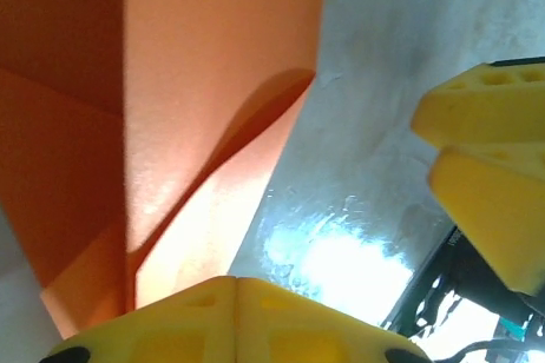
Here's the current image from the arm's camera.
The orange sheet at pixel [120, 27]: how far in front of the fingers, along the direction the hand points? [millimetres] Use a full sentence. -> The forward offset of the orange sheet at pixel [120, 27] from the gripper's fingertips along the approach axis is 22 mm.
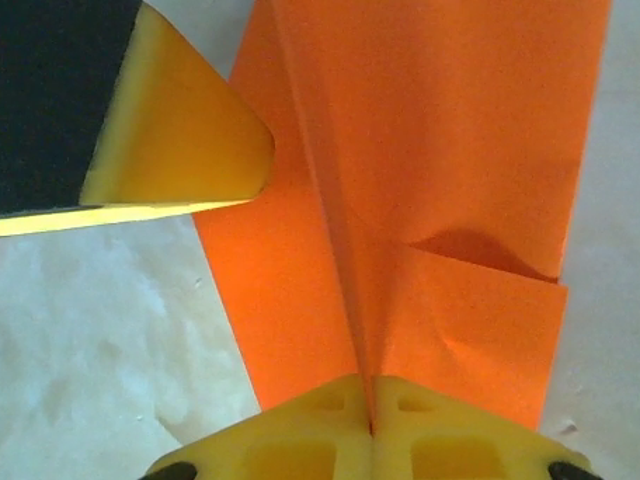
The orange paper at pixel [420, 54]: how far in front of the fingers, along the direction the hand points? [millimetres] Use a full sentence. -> The forward offset of the orange paper at pixel [420, 54] from the gripper's fingertips along the approach axis is 53 mm.
